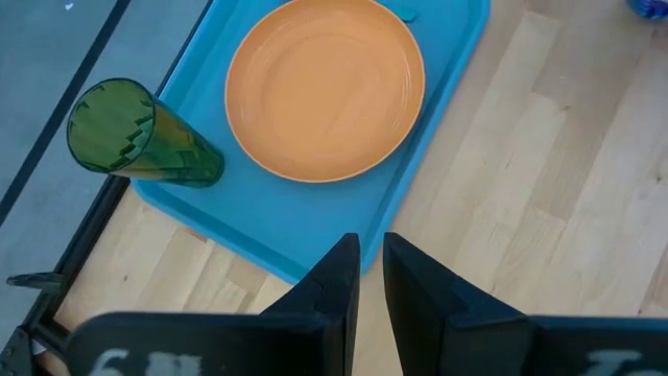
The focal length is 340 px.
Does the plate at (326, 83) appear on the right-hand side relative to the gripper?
No.
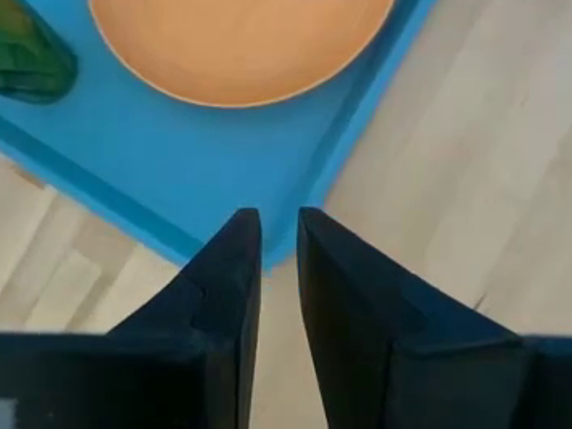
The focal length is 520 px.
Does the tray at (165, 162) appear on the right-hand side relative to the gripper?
No.
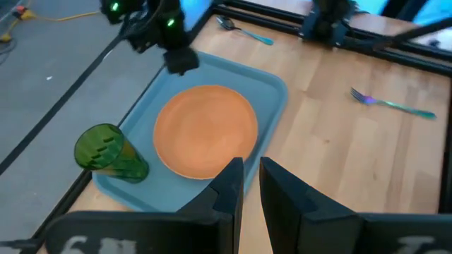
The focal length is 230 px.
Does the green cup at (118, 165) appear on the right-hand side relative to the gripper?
No.
